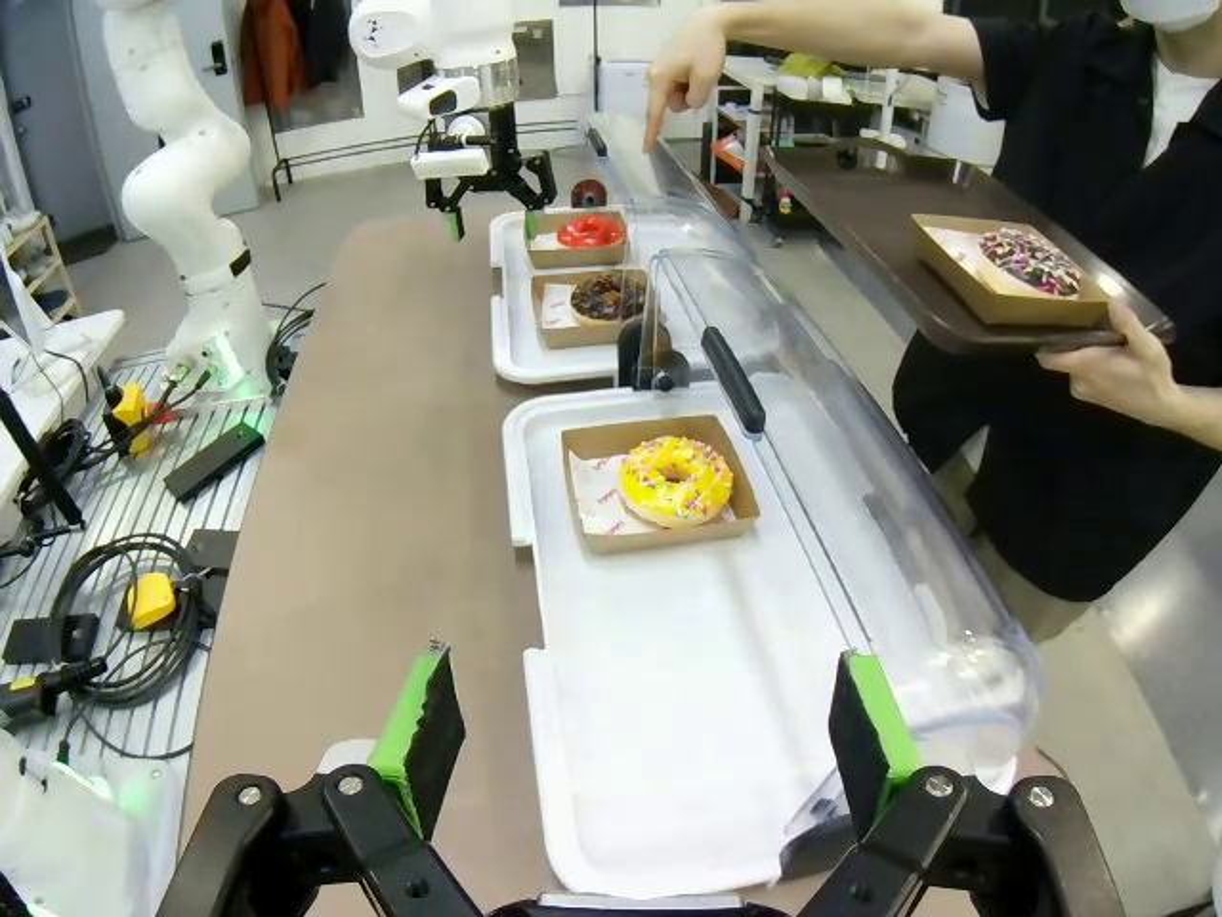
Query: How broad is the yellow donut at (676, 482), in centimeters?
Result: 9.0 cm
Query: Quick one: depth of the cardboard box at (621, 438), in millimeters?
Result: 617 mm
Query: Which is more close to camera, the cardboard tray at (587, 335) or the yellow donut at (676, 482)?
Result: the yellow donut
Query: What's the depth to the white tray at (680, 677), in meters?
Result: 0.459 m
